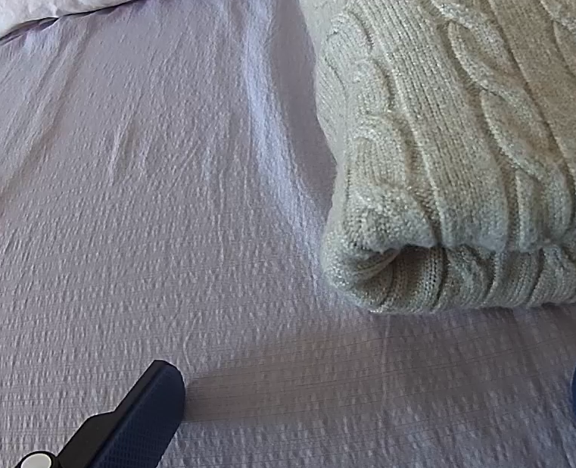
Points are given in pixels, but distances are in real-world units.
1. Now find how far pixel [210, 428] is from pixel [378, 98].
8.6 centimetres
2. How far is pixel [98, 200] to pixel [279, 335]?
9.0 centimetres
3. How far are pixel [281, 60] and pixel [269, 92] from each other?
2.3 centimetres
4. How far does the camera sit from pixel [233, 104]?
18.5 centimetres
5. Which is closest to the camera between pixel [279, 335] and pixel [269, 92]?
pixel [279, 335]
